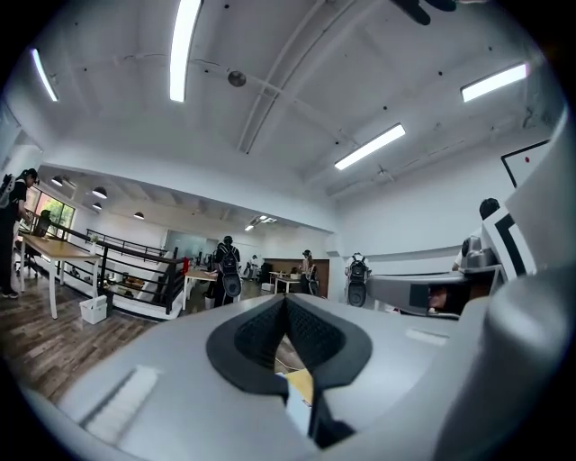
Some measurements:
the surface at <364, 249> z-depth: 3.01 m
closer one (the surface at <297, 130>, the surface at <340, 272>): The surface at <297, 130>
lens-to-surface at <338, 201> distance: 4.05 m
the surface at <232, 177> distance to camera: 2.55 m
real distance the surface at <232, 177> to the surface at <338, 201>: 3.13 m
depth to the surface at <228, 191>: 2.45 m
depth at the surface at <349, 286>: 2.19 m
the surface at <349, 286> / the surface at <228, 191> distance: 2.87 m
